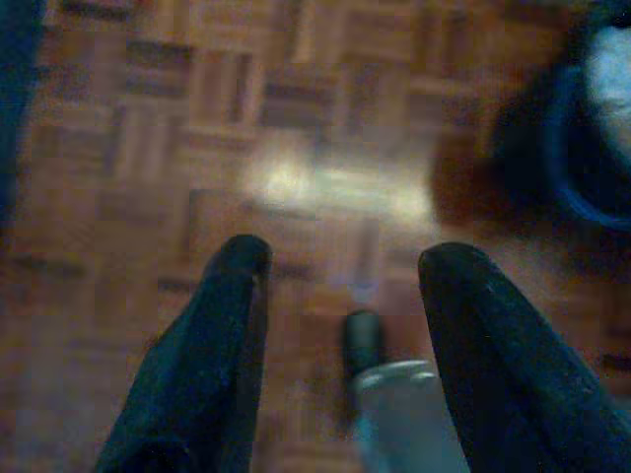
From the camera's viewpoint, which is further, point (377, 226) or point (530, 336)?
point (377, 226)

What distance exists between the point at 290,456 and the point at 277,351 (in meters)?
0.17

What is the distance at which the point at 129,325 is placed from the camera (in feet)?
2.07

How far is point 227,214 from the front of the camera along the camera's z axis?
0.64m

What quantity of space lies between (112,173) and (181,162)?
4.48 inches

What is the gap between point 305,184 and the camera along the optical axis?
2.128ft

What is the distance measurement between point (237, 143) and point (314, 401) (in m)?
0.43

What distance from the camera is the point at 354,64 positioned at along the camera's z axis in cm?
66.3

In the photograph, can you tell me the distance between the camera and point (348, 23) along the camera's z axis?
2.187 ft

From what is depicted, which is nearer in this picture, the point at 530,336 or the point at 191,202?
the point at 530,336

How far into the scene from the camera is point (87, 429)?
0.62m

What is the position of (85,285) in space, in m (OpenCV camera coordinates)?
(-0.373, 0.081, 0.635)

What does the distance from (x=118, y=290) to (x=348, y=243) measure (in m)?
0.37

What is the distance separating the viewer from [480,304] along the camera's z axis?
2.80 inches

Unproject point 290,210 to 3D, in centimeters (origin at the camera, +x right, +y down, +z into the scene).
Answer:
(-4.6, -3.9, 64.6)

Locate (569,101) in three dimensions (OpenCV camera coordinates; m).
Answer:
(0.258, -0.138, 0.410)

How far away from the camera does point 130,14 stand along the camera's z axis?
0.67 m

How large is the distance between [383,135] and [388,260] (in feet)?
0.67

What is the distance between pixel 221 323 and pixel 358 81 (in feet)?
2.16

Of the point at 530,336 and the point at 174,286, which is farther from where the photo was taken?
the point at 174,286

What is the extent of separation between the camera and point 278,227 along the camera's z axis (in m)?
0.64
